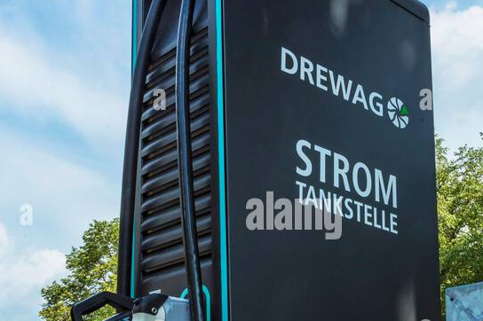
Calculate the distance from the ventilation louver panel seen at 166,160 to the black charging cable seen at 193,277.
It comes to 0.48 m.
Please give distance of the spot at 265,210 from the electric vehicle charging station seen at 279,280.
Around 0.18 m.
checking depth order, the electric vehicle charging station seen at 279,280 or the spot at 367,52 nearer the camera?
That's the electric vehicle charging station seen at 279,280.
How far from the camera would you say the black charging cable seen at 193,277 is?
I'd estimate 2.41 m.
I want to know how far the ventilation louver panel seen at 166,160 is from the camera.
Close to 2.74 m.
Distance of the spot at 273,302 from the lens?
2.46 m from the camera.
